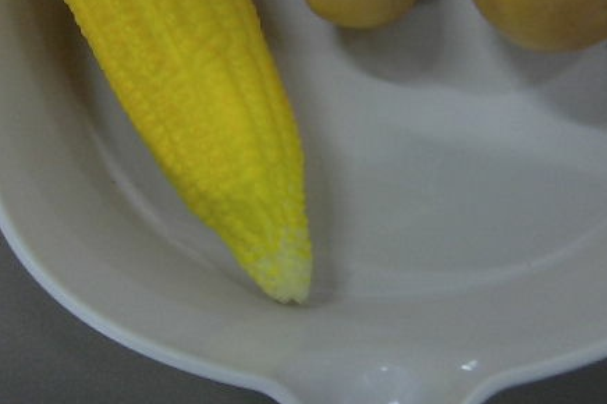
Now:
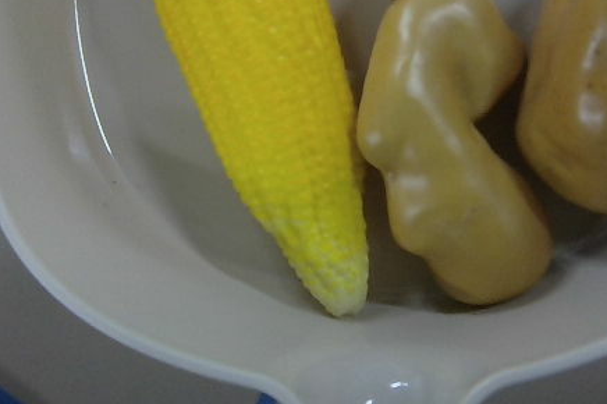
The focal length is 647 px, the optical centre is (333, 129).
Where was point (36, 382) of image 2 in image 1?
out of view
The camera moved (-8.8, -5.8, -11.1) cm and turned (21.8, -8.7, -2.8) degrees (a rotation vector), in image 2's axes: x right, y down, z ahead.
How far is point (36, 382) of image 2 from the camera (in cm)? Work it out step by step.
In image 1: out of view, so can't triangulate
Estimated depth ≈ 39.0 cm
